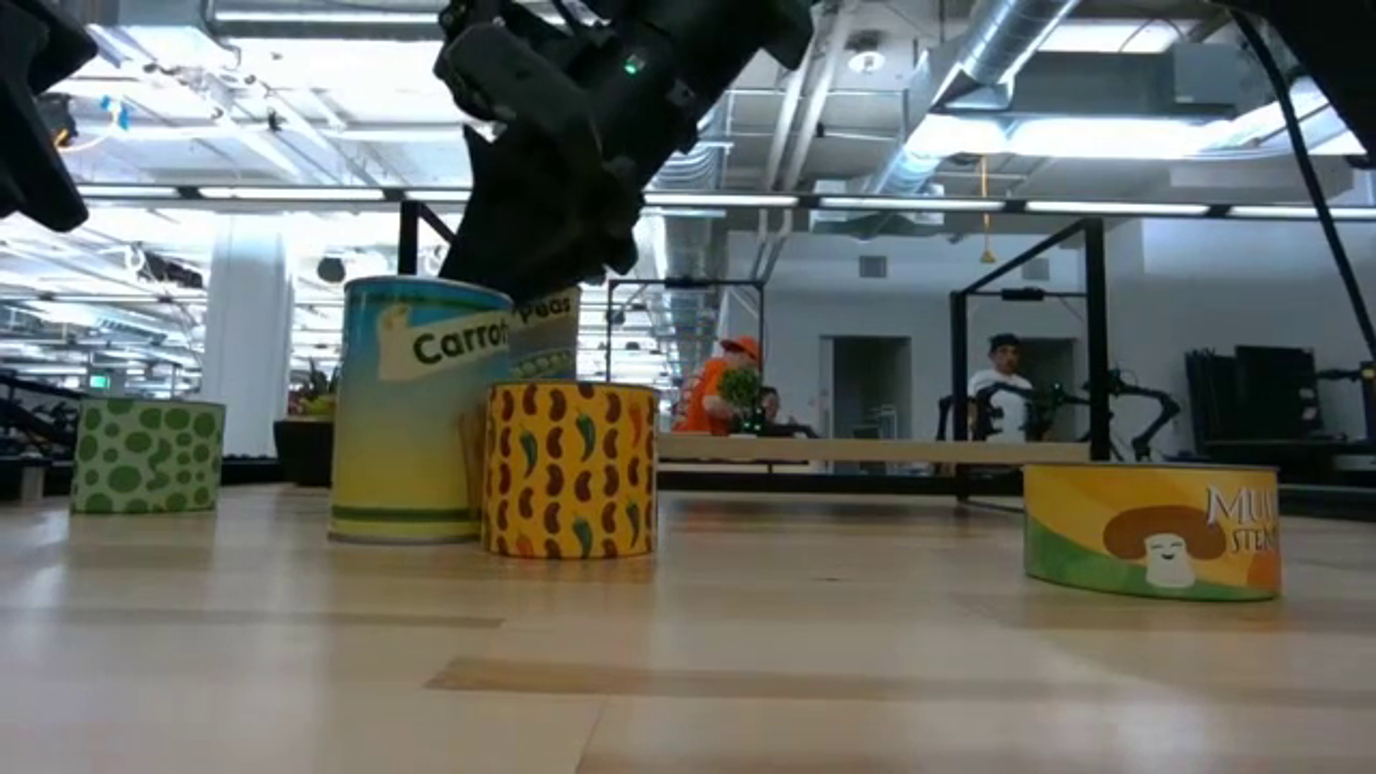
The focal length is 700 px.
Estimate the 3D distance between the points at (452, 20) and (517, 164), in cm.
7.5
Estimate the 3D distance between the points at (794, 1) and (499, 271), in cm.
18.1
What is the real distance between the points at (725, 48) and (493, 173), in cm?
11.9
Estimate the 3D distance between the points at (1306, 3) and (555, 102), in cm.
40.3
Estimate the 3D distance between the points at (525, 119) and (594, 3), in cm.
14.0
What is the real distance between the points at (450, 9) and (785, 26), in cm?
14.7
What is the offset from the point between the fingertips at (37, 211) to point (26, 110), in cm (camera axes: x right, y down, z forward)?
-1.7, -3.8, 1.5
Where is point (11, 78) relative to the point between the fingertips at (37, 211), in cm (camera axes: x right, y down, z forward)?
-2.3, -4.9, 1.5
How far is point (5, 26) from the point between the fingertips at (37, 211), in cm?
7.0
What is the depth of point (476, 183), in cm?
28.8
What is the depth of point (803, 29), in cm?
31.8
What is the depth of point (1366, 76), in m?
0.362
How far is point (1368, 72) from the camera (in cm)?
36.1
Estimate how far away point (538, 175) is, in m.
0.272
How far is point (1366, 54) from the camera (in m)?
0.357
